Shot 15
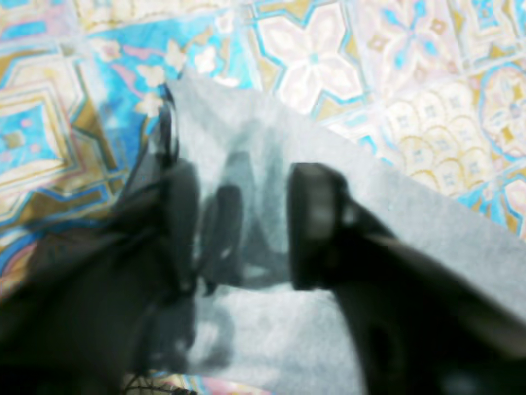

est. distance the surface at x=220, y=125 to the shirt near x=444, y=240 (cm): 17.9
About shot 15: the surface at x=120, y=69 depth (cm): 16.4
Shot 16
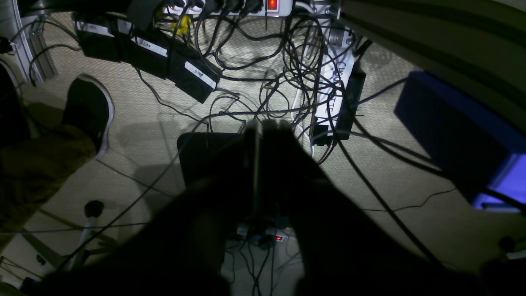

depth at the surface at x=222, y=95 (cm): 71.6
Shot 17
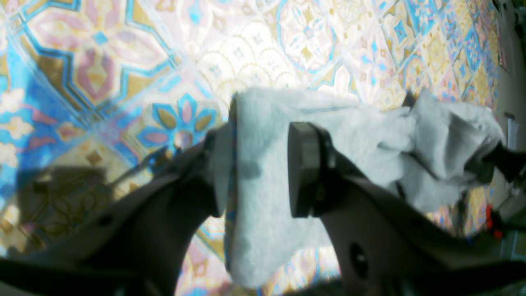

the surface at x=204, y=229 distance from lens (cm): 20.2
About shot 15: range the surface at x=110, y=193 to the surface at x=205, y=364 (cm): 10.6
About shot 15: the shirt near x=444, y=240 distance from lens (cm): 21.9
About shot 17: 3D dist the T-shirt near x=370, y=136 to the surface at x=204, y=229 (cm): 22.4
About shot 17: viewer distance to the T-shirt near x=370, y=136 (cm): 28.5
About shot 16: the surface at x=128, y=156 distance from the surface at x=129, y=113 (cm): 18.9
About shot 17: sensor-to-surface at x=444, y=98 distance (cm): 44.7
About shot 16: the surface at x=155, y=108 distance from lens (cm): 77.2
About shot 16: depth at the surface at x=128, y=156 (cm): 88.6
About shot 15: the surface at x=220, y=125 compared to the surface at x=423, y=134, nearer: surface at x=220, y=125
